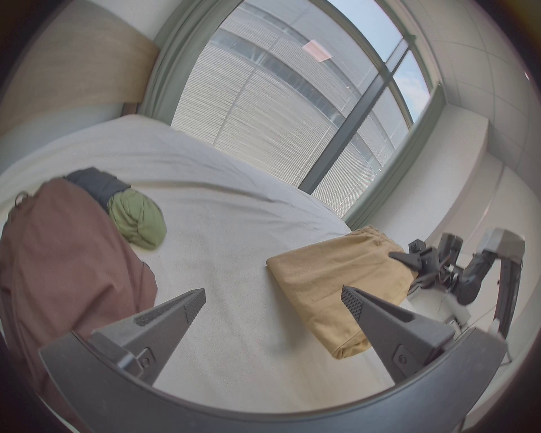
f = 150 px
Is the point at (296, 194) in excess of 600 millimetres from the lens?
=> Yes.
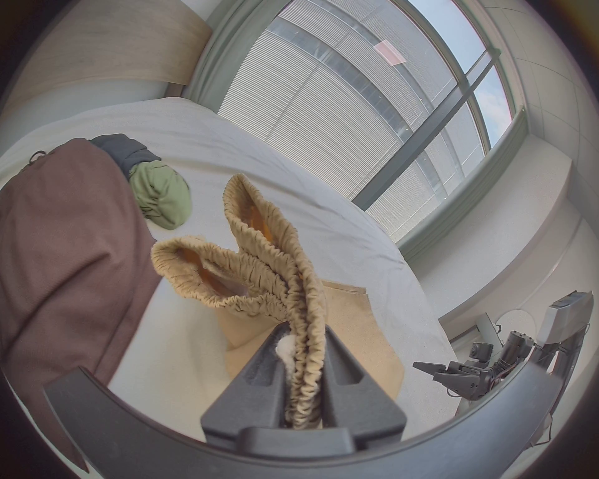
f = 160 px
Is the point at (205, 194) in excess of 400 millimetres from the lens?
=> No.
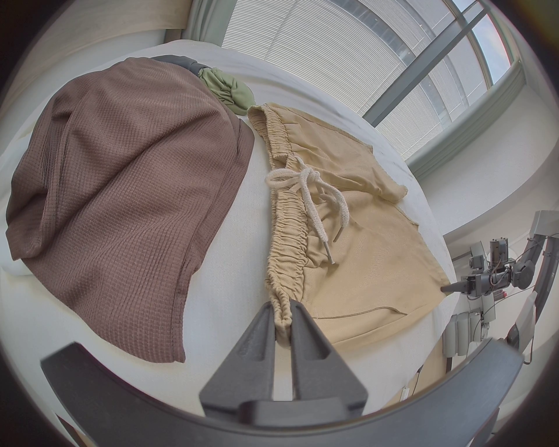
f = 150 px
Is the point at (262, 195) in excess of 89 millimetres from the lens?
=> Yes.
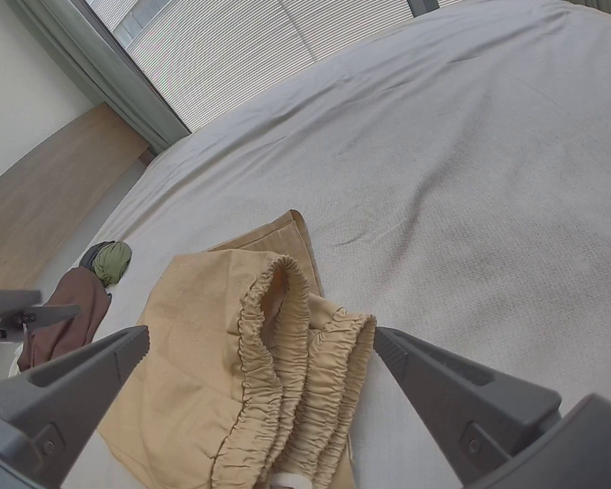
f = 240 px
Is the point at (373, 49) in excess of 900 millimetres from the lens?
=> No.
